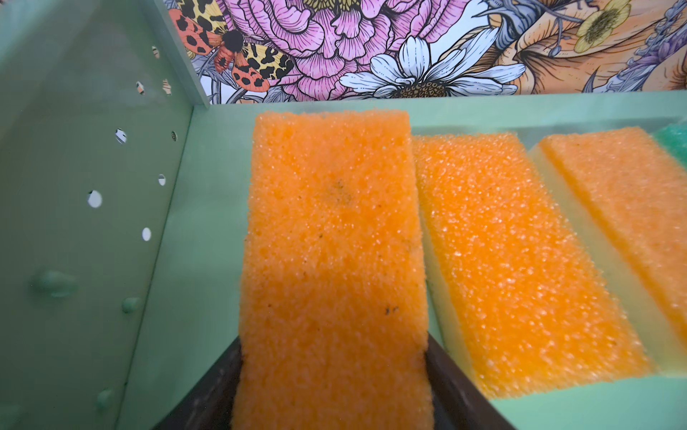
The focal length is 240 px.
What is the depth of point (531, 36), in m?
0.338
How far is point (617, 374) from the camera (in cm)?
8.9
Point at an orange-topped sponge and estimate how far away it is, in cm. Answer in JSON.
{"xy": [528, 309], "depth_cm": 9.8}
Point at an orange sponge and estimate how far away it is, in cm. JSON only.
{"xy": [616, 167], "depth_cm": 13.6}
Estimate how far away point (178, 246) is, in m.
0.124
